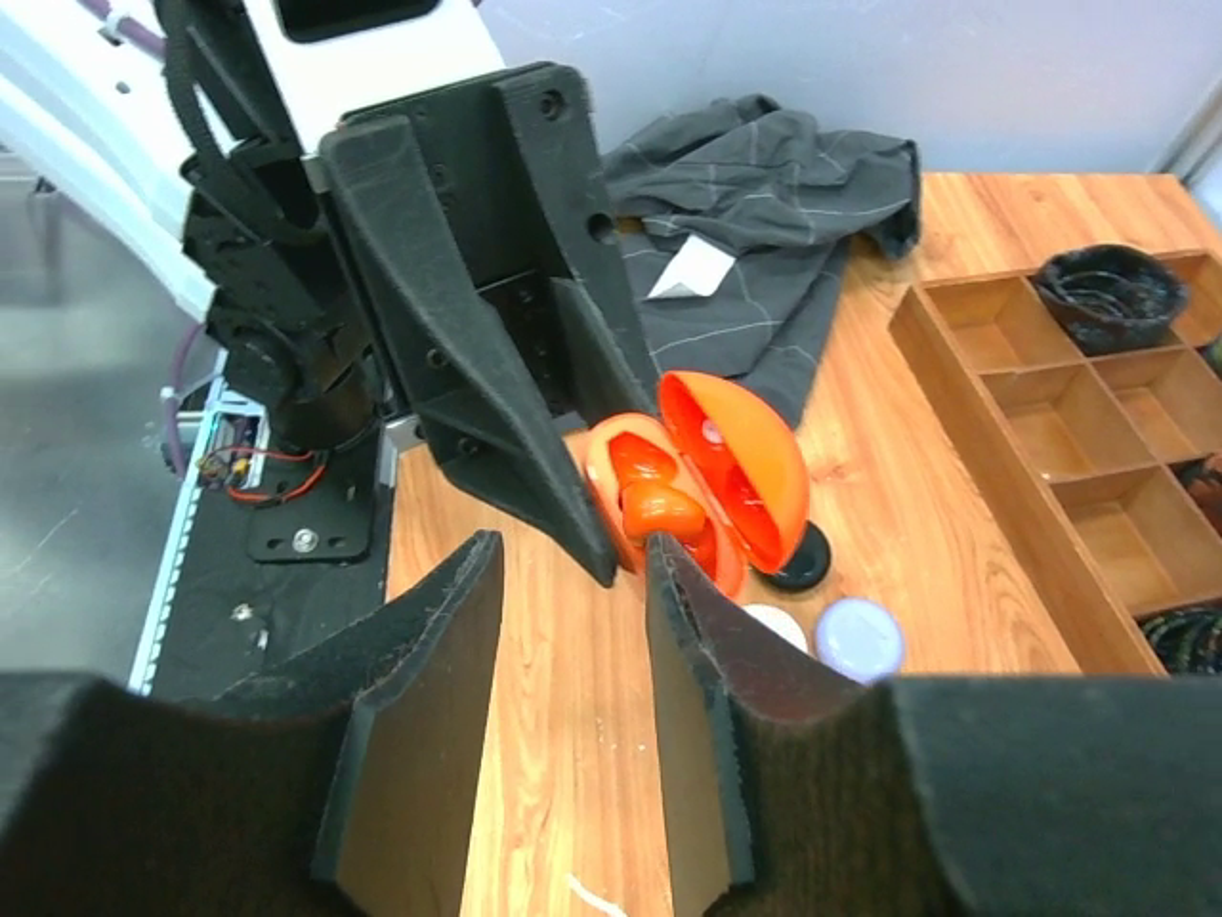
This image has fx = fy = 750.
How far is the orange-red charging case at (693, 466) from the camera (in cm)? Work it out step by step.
Actual size ≈ 4.6 cm
Edges: (659, 384), (742, 583)
Apparent size = √((742 − 659)² + (583 − 384)²) = 216 px
Depth = focal length × actual size ÷ apparent size = 750 × 4.6 ÷ 216 = 16.0 cm
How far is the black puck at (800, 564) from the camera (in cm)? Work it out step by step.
Actual size ≈ 4.1 cm
Edges: (777, 587), (825, 541)
Apparent size = √((825 − 777)² + (587 − 541)²) = 66 px
Depth = focal length × actual size ÷ apparent size = 750 × 4.1 ÷ 66 = 46.6 cm
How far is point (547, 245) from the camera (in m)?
0.198
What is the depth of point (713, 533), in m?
0.153
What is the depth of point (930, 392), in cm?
53.0
